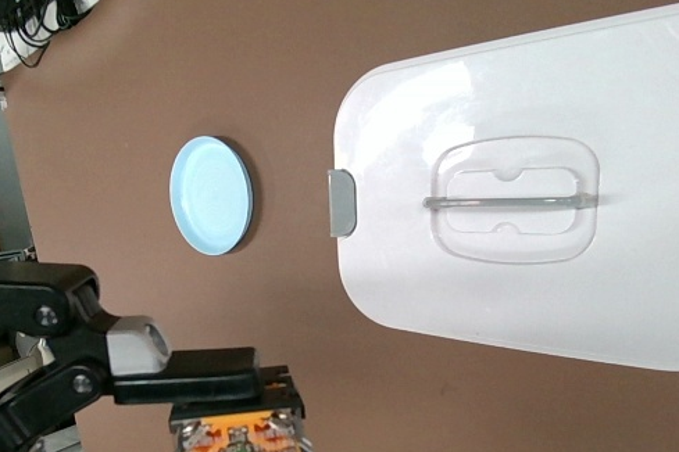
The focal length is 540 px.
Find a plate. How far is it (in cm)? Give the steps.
Position in the image: (213, 200)
Opposite edges: (211, 137), (211, 254)
Apparent size = 254 - 137 = 117 px
True size: about 17.7 cm
Distance from the camera = focal length * true size / apparent size = 540 * 17.7 / 117 = 81.7 cm
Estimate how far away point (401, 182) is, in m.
0.47
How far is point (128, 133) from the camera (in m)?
0.95
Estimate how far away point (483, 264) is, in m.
0.43
